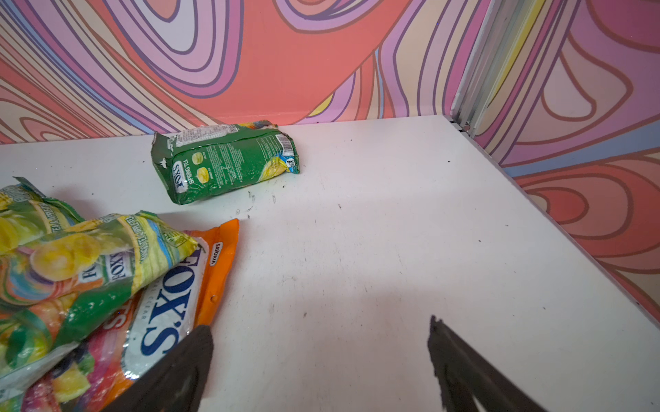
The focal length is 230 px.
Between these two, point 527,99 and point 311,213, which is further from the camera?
point 527,99

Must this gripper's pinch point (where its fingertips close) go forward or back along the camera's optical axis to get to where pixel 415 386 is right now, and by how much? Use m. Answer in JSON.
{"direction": "forward", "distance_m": 0.048}

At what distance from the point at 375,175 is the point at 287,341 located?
0.20 meters

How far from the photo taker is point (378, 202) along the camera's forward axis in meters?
0.25

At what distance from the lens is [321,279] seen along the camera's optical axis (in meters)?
0.19

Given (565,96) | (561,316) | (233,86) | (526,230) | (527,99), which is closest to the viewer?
(561,316)

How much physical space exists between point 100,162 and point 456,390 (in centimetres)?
44.1

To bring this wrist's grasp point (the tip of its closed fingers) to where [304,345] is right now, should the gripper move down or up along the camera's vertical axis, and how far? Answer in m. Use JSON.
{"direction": "down", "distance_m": 0.040}

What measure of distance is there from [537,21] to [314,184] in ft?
1.09

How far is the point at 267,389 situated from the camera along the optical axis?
14.4 cm

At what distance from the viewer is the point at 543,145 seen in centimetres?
28.8

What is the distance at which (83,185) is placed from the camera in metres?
0.29

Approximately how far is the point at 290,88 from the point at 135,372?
0.37 metres

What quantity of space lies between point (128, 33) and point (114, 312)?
0.37 metres

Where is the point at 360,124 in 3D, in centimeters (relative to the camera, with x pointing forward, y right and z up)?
(37.6, 6.7, 12.4)

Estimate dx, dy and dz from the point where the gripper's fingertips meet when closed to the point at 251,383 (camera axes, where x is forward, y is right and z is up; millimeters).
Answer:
(51, -43, -55)

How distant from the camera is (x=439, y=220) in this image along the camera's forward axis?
234mm

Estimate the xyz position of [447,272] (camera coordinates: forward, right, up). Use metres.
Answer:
(0.195, 0.109, -0.052)

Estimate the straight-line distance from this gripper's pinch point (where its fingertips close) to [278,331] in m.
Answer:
0.08

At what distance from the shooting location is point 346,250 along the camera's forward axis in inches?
8.34

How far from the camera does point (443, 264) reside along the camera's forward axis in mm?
200

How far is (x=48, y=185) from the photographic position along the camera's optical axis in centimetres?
29.2

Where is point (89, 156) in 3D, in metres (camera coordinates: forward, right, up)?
(0.332, -0.330, 0.066)

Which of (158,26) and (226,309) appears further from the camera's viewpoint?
(158,26)

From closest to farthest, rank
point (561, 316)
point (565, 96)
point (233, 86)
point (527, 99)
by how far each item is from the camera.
point (561, 316) < point (565, 96) < point (527, 99) < point (233, 86)

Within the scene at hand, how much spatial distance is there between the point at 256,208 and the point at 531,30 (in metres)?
0.40

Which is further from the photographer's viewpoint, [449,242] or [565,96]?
[565,96]
